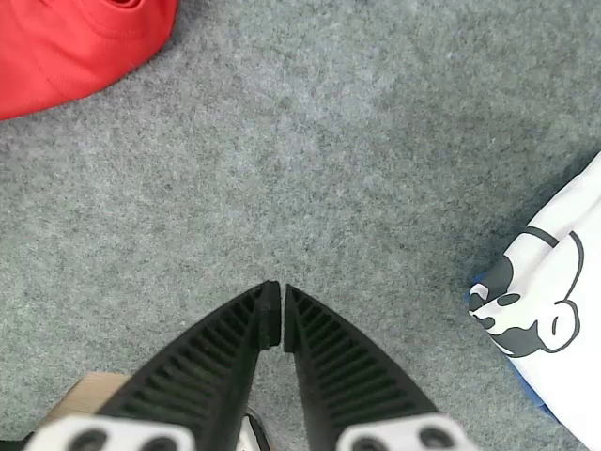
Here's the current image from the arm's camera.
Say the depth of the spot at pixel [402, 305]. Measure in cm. Its depth is about 26.0 cm.
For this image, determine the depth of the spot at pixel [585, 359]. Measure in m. The depth is 0.219 m.
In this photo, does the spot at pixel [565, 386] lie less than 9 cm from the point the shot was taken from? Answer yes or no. no
